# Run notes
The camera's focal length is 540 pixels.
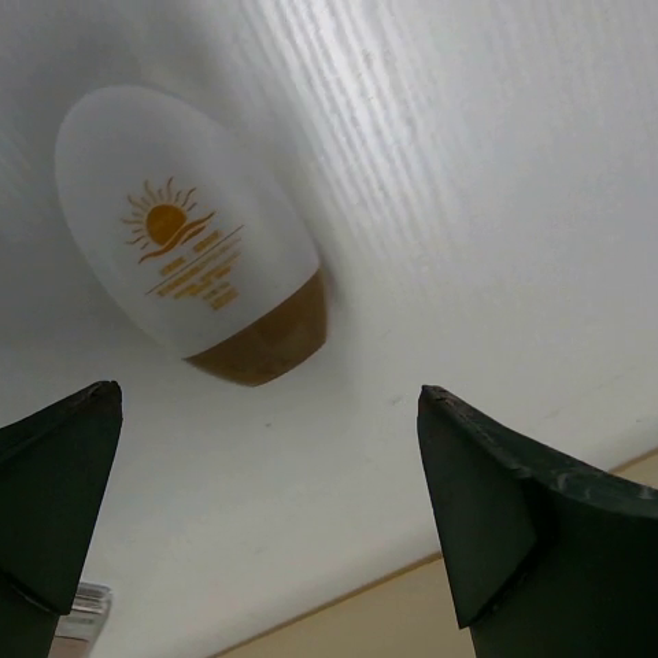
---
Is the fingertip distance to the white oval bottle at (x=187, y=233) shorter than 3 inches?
Yes.

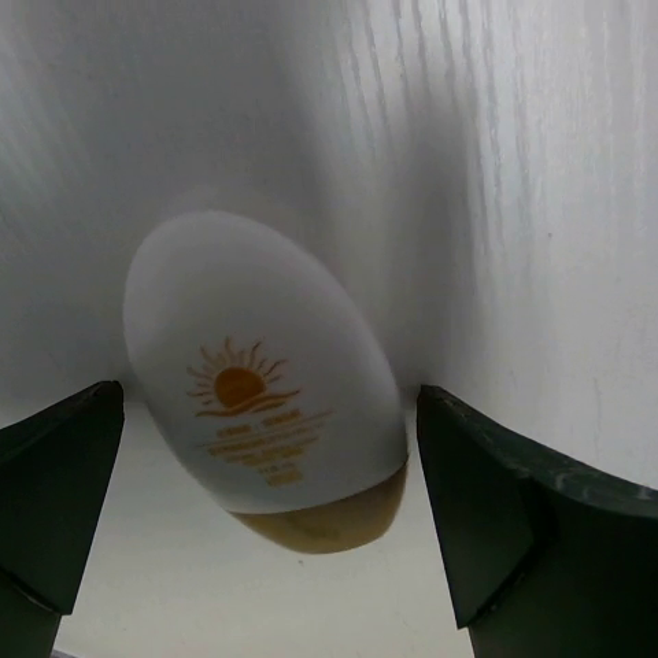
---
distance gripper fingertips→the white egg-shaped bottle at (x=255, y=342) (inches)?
1.3 inches.

